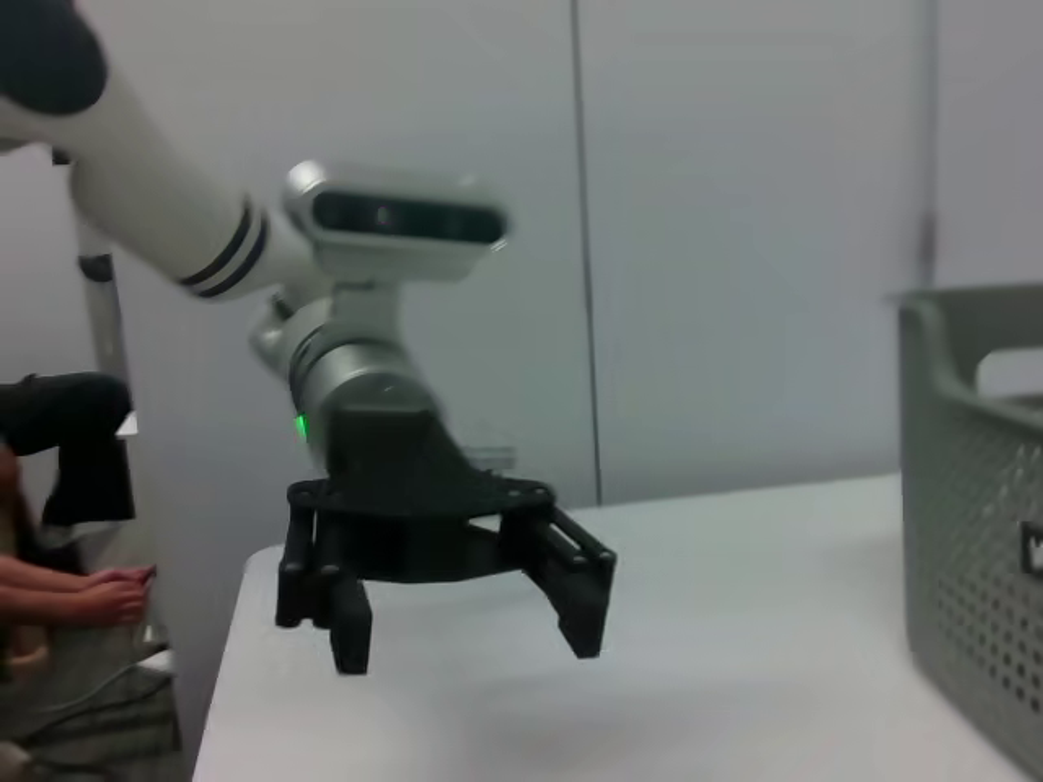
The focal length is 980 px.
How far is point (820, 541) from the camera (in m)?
0.736
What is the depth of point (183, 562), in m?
0.888
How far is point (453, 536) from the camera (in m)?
0.403
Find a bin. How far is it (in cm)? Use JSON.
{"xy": [978, 540], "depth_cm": 44.1}
